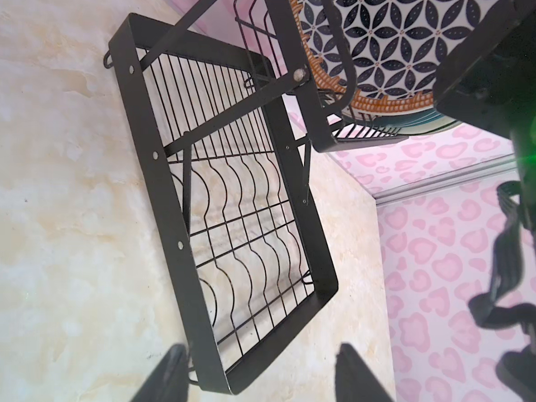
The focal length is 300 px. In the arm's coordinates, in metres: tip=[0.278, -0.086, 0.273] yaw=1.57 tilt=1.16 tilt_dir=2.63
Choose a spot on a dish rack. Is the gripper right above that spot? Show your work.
Dish rack: pixel (167, 199)
Where the gripper would land: (23, 352)
Offset right in the picture ≈ 0.074 m
Offset up in the picture ≈ 0.137 m
Picture right, in the arm's axes = (cos(yaw), sin(yaw)) = (cos(1.57), sin(1.57)) = (0.001, 1.000)
Picture up, in the arm's axes = (-sin(yaw), cos(yaw)) = (-1.000, 0.001)
Move = offset right × picture right + offset up × picture up = 0.074 × (0.001, 1.000) + 0.137 × (-1.000, 0.001) = (-0.137, 0.074) m
Goal = tip + move = (0.278, -0.086) + (-0.137, 0.074) = (0.141, -0.012) m
Distance to move = √((-0.137)² + 0.074²) = 0.156 m
Lined up (within 0.02 m)? 0.156 ≥ 0.02, so no
